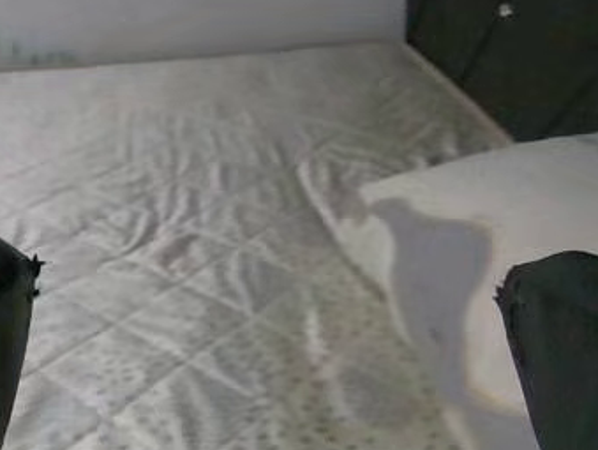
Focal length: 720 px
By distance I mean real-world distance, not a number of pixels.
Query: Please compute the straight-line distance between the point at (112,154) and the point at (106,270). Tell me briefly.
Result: Around 31.8 centimeters.
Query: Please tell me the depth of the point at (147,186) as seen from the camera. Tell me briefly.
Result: 99.5 centimeters or so.
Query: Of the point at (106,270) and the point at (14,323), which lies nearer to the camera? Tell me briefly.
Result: The point at (14,323), by the look of it.
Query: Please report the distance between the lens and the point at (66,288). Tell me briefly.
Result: 78.4 centimeters, roughly.
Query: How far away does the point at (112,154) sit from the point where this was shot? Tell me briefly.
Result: Around 108.0 centimeters.
